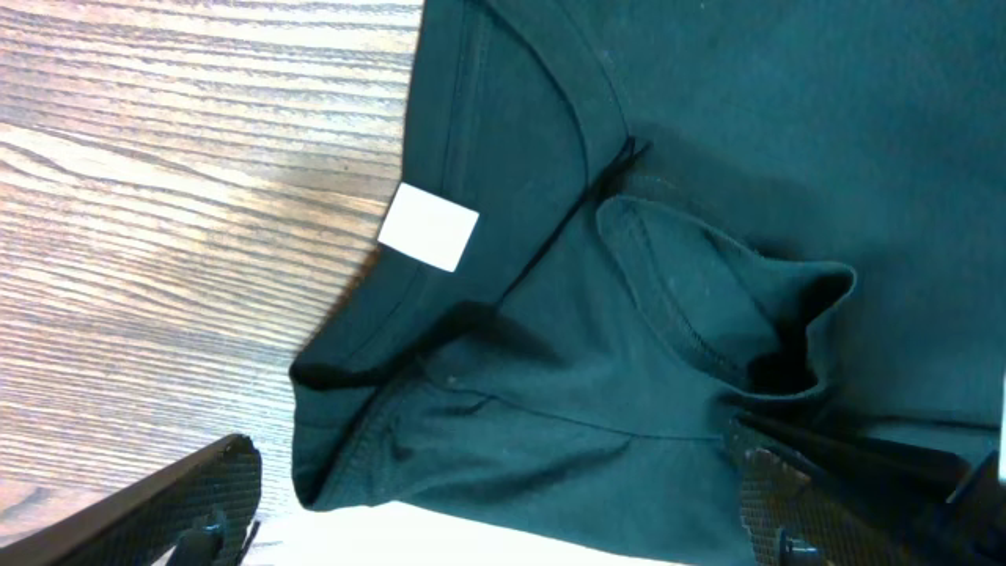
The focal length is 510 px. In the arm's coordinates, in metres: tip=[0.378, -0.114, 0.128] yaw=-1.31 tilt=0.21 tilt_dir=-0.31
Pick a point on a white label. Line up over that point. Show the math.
White label: pixel (428, 227)
Where the gripper would land: (468, 275)
Offset right in the picture ≈ -0.017 m
Offset up in the picture ≈ 0.022 m
Picture right, in the arm's axes = (cos(yaw), sin(yaw)) = (cos(-1.31), sin(-1.31)) = (0.258, -0.966)
Picture up, in the arm's axes = (-sin(yaw), cos(yaw)) = (0.966, 0.258)
Move = offset right × picture right + offset up × picture up = -0.017 × (0.258, -0.966) + 0.022 × (0.966, 0.258) = (0.017, 0.022) m
New position = tip + move = (0.378, -0.114) + (0.017, 0.022) = (0.395, -0.092) m
Distance to move = √(0.017² + 0.022²) = 0.028 m
Lined up already (within 0.02 m)? 0.028 ≥ 0.02, so no
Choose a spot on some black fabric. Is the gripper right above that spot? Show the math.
Black fabric: pixel (766, 275)
Where the gripper would land: (468, 275)
Offset right in the picture ≈ 0.138 m
Offset up in the picture ≈ -0.002 m
Picture right, in the arm's axes = (cos(yaw), sin(yaw)) = (cos(-1.31), sin(-1.31)) = (0.258, -0.966)
Picture up, in the arm's axes = (-sin(yaw), cos(yaw)) = (0.966, 0.258)
Move = offset right × picture right + offset up × picture up = 0.138 × (0.258, -0.966) + (-0.002) × (0.966, 0.258) = (0.034, -0.134) m
New position = tip + move = (0.378, -0.114) + (0.034, -0.134) = (0.412, -0.248) m
Distance to move = √(0.034² + (-0.134)²) = 0.138 m
Lined up (within 0.02 m)? 0.138 ≥ 0.02, so no
